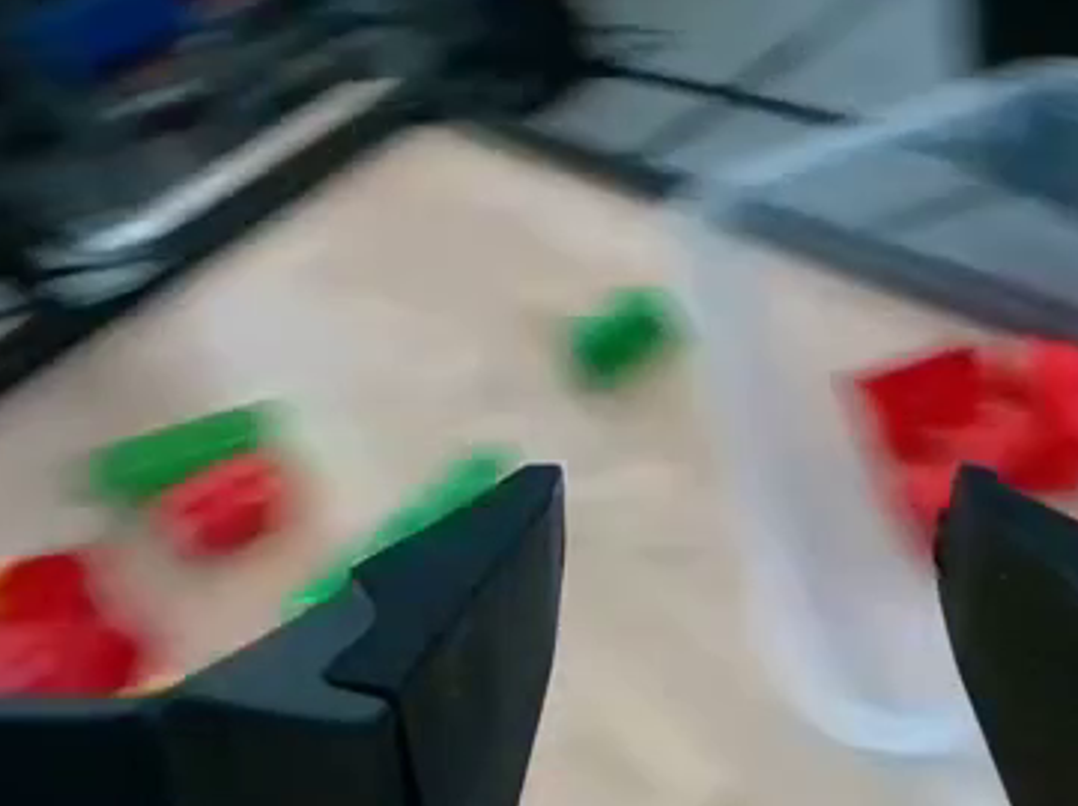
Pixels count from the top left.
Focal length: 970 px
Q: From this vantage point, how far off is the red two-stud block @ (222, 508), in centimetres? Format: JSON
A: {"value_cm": 52.7}
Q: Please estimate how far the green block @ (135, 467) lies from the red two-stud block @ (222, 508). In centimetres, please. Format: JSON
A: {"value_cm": 9.7}
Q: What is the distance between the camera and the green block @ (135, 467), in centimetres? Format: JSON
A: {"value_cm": 58.2}
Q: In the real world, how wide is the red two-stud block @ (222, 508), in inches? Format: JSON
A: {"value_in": 1.8}
